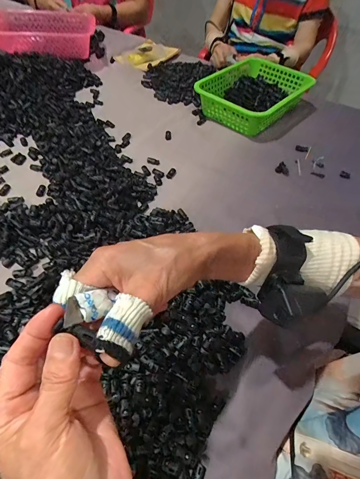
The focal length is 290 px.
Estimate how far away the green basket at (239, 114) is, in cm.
77.7
